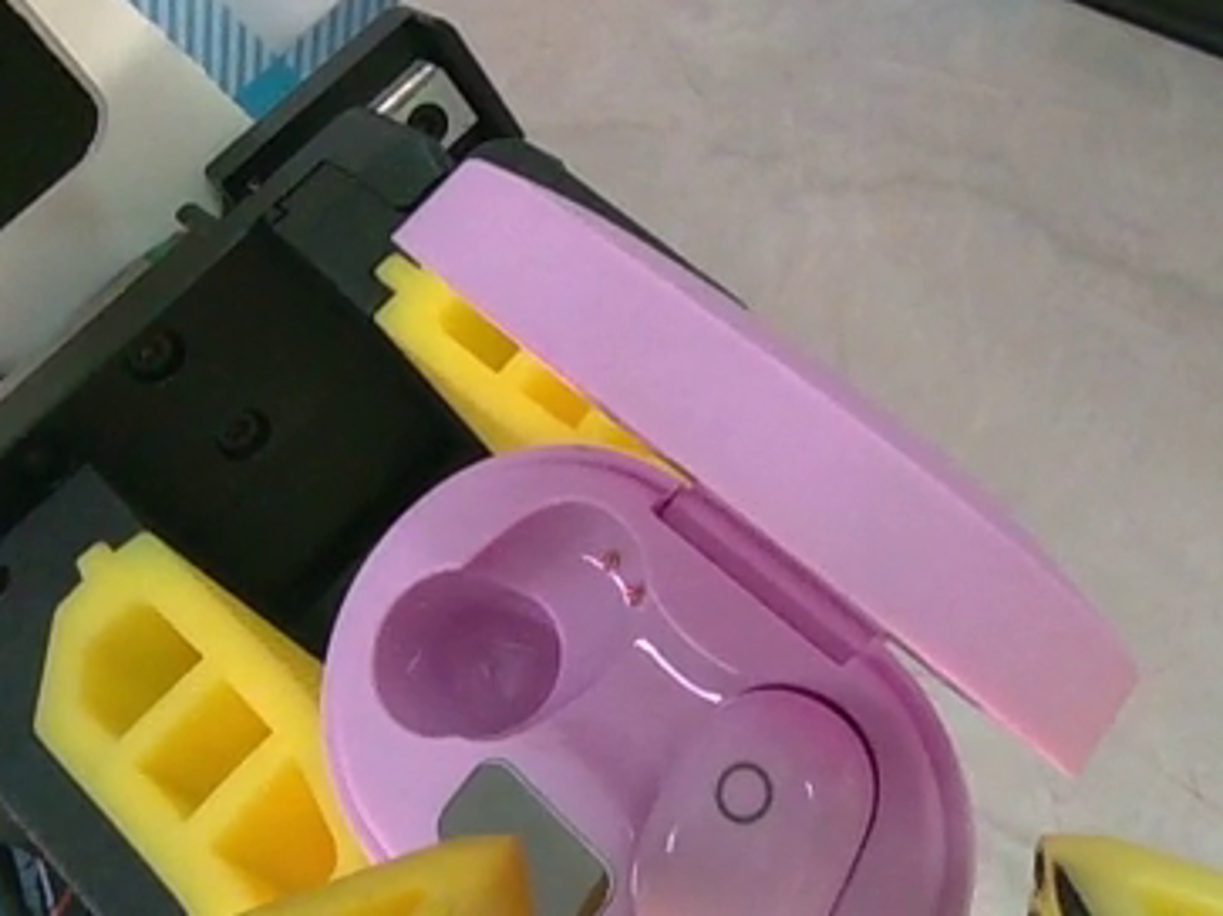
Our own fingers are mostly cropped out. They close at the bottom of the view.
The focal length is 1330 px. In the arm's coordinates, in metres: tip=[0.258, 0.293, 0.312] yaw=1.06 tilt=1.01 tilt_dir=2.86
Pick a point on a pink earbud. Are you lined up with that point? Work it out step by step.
Pink earbud: pixel (759, 816)
Going straight down, the gripper lands at: (776, 907)
Gap right in the image ≈ 0.000 m
Gap up in the image ≈ 0.007 m
Image right, in the arm's axes = (cos(yaw), sin(yaw)) = (cos(1.06), sin(1.06)) = (0.489, 0.872)
Image up, in the arm's axes = (-sin(yaw), cos(yaw)) = (-0.872, 0.489)
Move = gap right × image right + gap up × image up = 0.000 × (0.489, 0.872) + 0.007 × (-0.872, 0.489) = (-0.006, 0.003) m
New position = tip + move = (0.258, 0.293) + (-0.006, 0.003) = (0.252, 0.296) m
Length of the move = √((-0.006)² + 0.003²) = 0.007 m
Lined up (within 0.02 m)? 0.007 < 0.02, so yes
